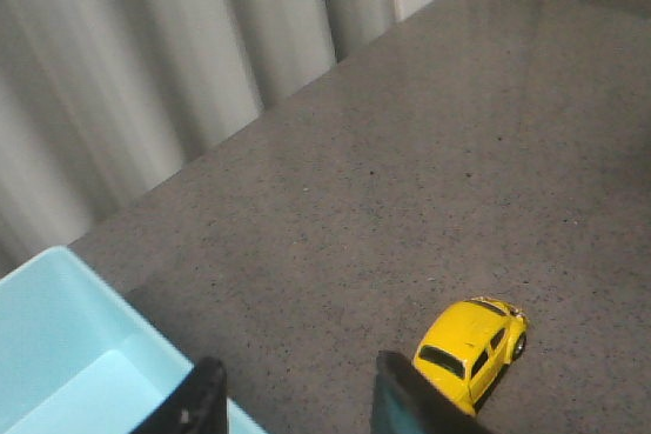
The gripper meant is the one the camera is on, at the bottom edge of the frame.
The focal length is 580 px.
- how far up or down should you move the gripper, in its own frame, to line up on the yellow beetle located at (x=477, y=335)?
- 9.2 centimeters down
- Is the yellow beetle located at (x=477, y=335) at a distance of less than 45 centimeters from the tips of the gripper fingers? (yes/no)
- yes
